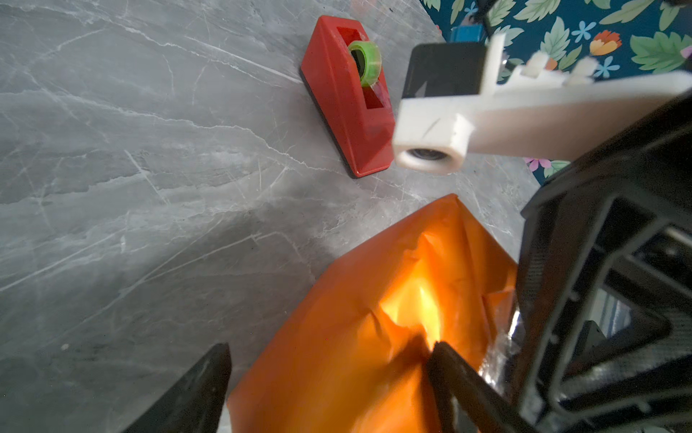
How much farther into the scene does the spot at pixel column 565, row 34 lie than the red tape dispenser at column 348, row 101 in m? 0.226
What's the distance to the spot at pixel column 394, row 384 from the camera position in m? 0.081
If I'm looking through this camera, how far away is the spot at pixel column 115, row 127 in m? 0.188
By what amount is the spot at pixel column 523, row 250 deeper than the spot at pixel column 355, row 413 in m? 0.024
I'd like to know the distance between the red tape dispenser at column 348, row 101 and the spot at pixel column 394, row 384. Report lengths in m. 0.237
From where this photo was taken, how far away is the spot at pixel column 373, row 380 in m? 0.080
